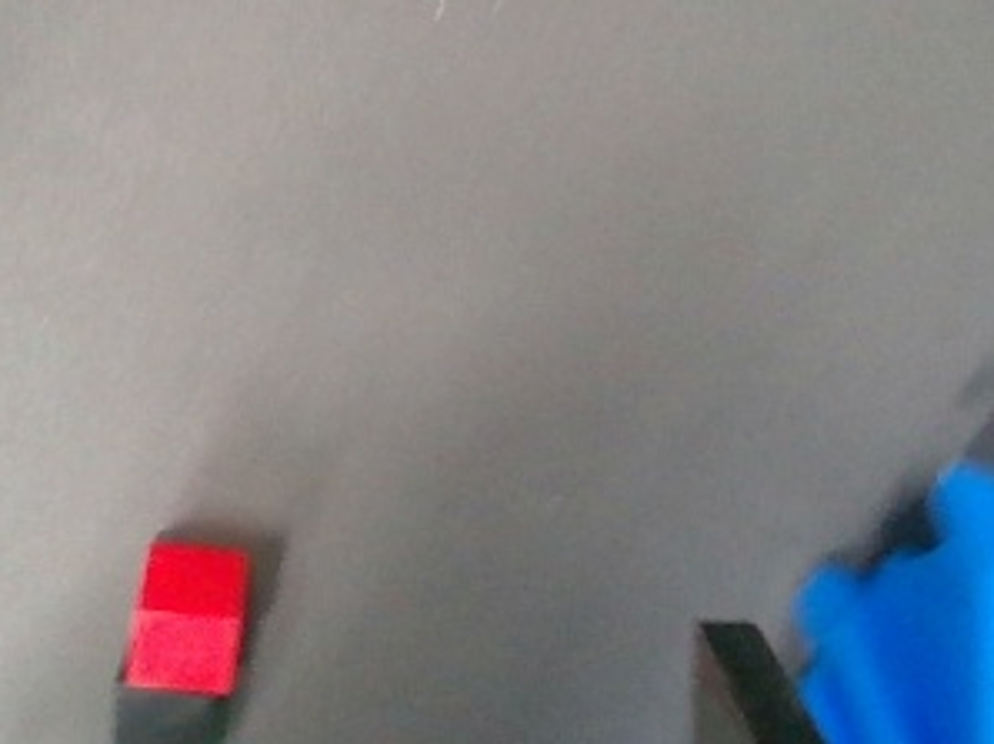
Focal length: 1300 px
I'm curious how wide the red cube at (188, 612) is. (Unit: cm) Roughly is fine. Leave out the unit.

4

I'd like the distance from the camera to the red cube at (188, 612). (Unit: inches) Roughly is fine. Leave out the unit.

17

